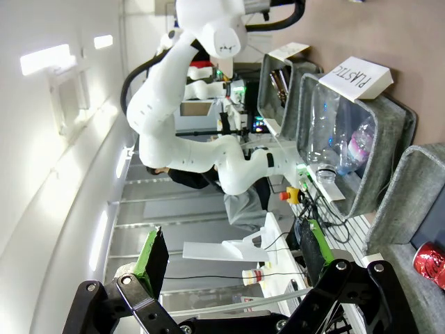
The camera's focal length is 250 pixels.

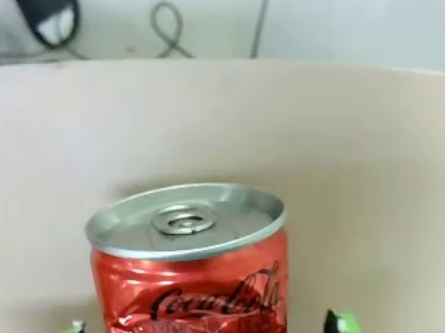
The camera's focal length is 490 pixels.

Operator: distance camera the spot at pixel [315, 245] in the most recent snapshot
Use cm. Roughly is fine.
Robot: 16 centimeters
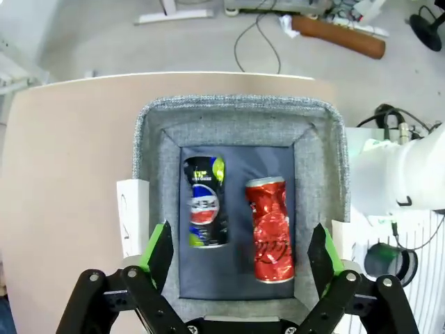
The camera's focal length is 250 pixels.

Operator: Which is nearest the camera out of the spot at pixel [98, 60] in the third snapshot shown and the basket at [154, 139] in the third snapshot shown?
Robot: The basket at [154, 139] in the third snapshot shown
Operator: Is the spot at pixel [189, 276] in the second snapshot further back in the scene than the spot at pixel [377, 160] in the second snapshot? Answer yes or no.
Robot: No
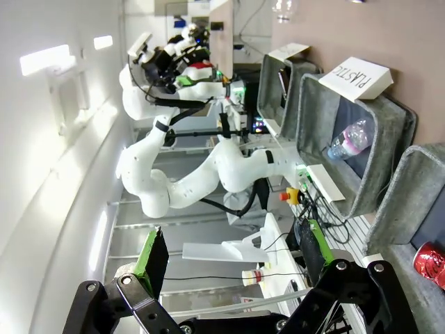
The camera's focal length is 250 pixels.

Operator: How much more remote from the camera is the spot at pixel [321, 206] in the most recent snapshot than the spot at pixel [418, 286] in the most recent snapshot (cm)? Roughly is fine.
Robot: 63 centimeters
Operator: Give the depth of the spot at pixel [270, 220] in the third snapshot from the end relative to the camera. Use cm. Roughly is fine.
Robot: 12 centimeters
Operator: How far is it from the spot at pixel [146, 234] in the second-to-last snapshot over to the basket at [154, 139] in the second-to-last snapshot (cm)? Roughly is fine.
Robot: 11 centimeters
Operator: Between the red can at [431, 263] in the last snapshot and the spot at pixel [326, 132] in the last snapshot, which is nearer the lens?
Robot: The red can at [431, 263] in the last snapshot
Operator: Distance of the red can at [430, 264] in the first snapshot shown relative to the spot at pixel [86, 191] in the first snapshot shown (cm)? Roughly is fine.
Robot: 327 centimeters
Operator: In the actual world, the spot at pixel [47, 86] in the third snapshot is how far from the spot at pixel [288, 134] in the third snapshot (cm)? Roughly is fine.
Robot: 43 centimeters
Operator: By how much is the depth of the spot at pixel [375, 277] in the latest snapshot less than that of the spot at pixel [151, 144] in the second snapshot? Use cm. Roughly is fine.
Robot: 7 centimeters
